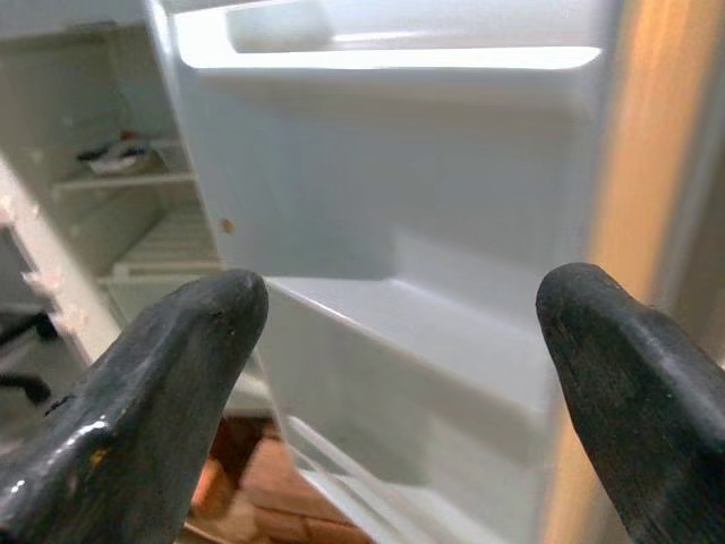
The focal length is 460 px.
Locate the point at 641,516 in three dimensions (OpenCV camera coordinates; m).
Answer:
(0.043, 0.038, 0.069)

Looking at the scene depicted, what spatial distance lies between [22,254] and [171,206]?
1.023ft

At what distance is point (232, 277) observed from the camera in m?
0.091

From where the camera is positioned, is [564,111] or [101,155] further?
[101,155]

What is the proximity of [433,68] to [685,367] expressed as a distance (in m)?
0.196

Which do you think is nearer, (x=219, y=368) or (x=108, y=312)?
(x=219, y=368)

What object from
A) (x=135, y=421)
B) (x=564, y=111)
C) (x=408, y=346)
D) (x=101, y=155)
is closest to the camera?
(x=135, y=421)

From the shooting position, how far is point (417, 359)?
1.137ft

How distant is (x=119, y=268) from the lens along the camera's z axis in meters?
0.789

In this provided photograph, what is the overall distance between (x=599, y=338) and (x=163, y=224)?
91.9 centimetres

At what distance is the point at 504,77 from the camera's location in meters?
0.202

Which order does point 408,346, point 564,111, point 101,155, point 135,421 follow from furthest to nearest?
point 101,155 > point 408,346 > point 564,111 > point 135,421

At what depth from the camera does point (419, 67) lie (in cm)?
22.8

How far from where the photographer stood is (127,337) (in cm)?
6.9

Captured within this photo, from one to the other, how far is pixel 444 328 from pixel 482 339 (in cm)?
3.2

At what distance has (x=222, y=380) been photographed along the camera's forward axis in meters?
0.083

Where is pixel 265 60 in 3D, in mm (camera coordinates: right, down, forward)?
(-66, -144, 314)

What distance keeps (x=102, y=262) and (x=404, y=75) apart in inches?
29.28

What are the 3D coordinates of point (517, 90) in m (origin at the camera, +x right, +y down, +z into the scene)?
(0.071, -0.081, 0.205)

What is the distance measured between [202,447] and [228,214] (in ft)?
1.254

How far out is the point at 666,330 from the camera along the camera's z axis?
0.226 ft

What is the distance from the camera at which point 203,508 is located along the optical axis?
854 mm

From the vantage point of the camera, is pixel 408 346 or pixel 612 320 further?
pixel 408 346
